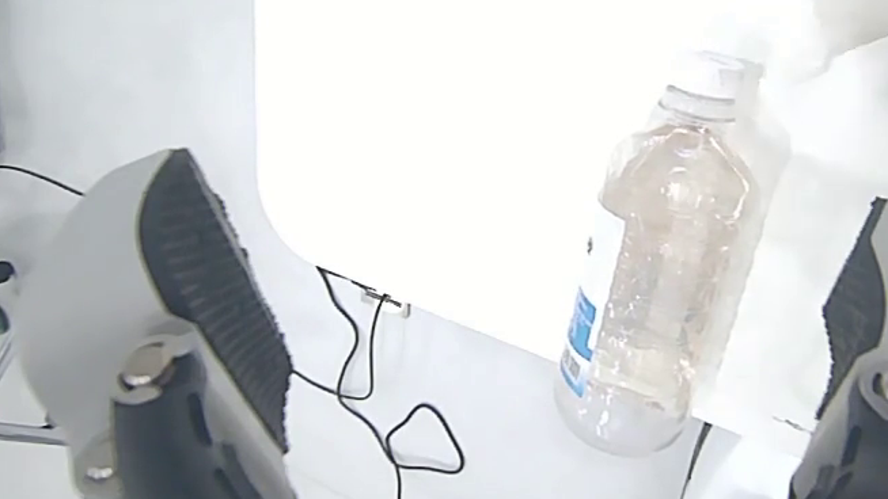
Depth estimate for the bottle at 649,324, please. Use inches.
11.4 inches
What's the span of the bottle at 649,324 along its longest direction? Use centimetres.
18.6 centimetres
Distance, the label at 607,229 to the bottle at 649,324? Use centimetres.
5.2 centimetres
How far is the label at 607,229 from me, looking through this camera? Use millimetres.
271 millimetres
